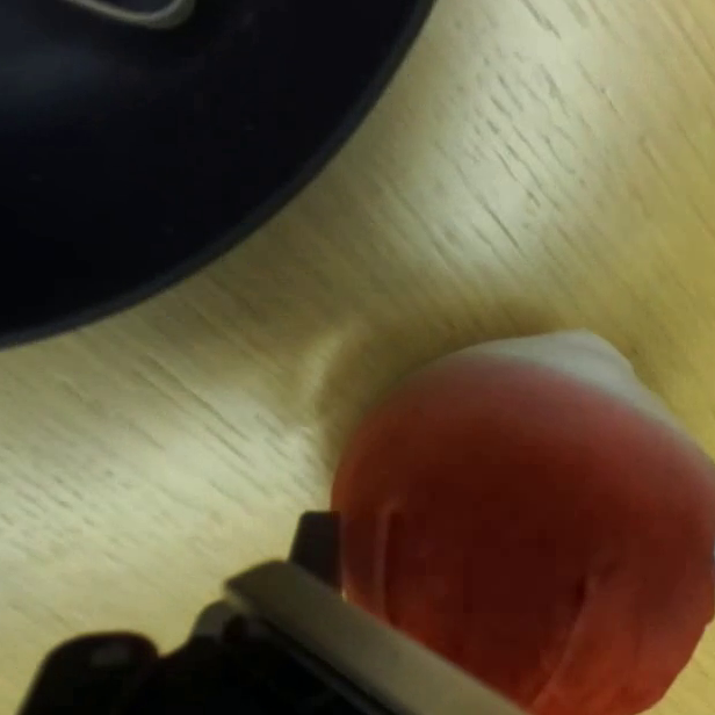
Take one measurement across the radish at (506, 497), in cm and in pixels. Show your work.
Real size ≈ 7.7 cm
Edge pixels: (393, 387), (683, 669)
Size in the image = √((683 - 393)² + (669 - 387)²) = 405 px
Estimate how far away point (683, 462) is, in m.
0.154
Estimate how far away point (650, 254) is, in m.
0.200
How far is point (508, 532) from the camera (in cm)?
14.5
